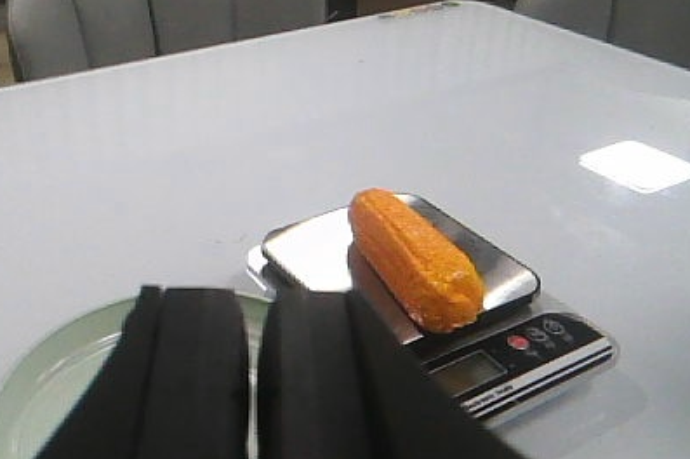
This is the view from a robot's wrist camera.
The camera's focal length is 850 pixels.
Is the claim 'the plate at (51, 378) is not on the left side of the photo' correct? Format: JSON
Answer:
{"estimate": "no"}
With columns numbered from the left edge, is the column shift that would bring the plate at (51, 378) to the centre positive or negative? Format: JSON
Answer:
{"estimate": "positive"}
